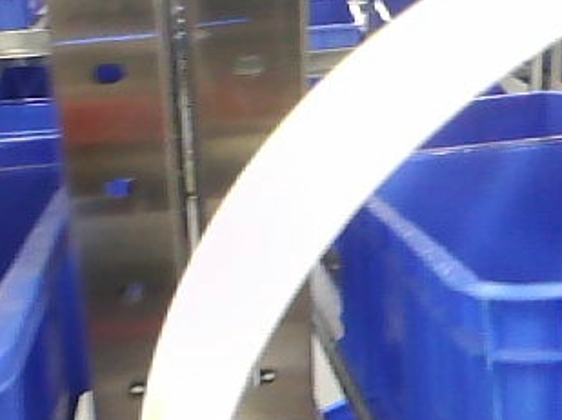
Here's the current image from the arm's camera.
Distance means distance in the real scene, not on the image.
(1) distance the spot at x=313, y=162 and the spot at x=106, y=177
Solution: around 10.3 inches
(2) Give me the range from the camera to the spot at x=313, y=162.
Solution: around 4.6 inches
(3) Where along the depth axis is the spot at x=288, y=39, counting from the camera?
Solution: around 14.7 inches
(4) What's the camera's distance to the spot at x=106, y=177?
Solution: around 14.4 inches
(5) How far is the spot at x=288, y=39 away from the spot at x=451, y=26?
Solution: around 10.2 inches
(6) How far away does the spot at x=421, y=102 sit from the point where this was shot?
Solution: around 4.6 inches
